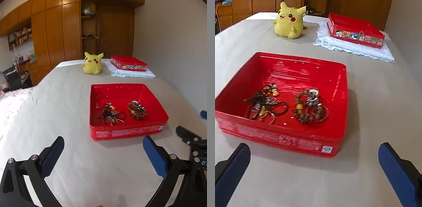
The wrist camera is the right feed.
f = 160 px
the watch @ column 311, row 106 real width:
6.6 cm
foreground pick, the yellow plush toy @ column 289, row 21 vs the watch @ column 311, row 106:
the watch
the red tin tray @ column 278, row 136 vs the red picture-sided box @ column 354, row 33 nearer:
the red tin tray
